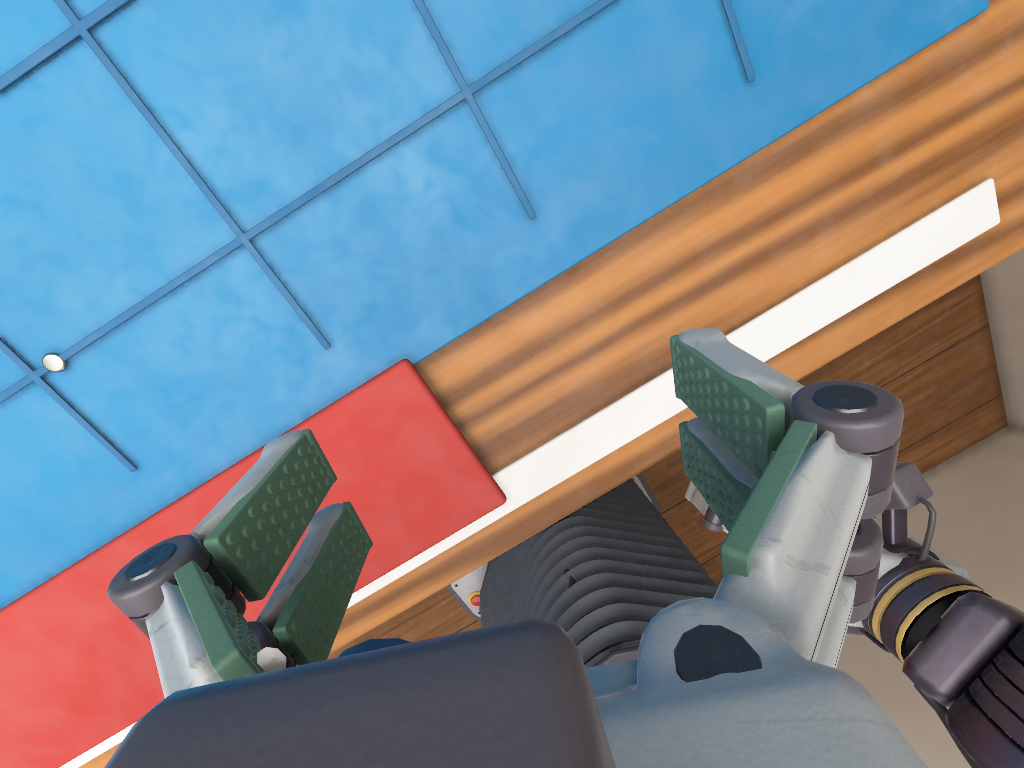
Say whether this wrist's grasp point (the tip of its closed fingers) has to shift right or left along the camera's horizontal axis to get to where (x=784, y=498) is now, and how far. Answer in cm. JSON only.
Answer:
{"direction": "right", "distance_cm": 4.1}

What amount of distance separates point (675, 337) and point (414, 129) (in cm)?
28.2

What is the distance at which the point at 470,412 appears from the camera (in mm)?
382

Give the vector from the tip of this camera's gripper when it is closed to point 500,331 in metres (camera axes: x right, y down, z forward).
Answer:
(-0.008, -0.068, 0.230)

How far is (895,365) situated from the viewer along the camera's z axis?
1.33 meters

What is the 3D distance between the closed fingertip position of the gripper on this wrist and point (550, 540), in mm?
642

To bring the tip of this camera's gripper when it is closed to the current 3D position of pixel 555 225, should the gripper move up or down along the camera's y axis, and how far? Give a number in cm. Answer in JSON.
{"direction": "up", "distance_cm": 15.2}

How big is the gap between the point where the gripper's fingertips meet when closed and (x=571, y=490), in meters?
0.30

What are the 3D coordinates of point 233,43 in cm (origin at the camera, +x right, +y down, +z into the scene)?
(-19.0, -23.2, 28.0)

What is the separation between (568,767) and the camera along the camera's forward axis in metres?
0.02

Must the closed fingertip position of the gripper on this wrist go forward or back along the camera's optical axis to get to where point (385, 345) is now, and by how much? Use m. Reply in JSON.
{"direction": "forward", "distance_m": 0.215}

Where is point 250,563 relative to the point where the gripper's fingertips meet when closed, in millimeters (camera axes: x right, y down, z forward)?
(-57, 19, -41)

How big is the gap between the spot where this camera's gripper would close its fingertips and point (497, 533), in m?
0.32

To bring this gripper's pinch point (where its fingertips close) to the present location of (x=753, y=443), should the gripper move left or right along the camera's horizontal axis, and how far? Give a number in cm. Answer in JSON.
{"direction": "right", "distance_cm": 5.3}

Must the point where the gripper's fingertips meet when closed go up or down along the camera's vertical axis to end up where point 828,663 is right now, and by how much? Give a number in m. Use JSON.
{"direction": "down", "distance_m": 0.026}

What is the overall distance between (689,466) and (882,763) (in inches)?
4.14

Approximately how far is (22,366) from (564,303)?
43.2 centimetres

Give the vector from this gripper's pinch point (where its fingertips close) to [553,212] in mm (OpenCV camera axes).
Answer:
(36, -161, 201)

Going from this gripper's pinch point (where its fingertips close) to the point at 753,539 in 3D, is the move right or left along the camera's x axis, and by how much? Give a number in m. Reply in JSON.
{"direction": "right", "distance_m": 0.034}

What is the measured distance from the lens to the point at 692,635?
4.5 cm
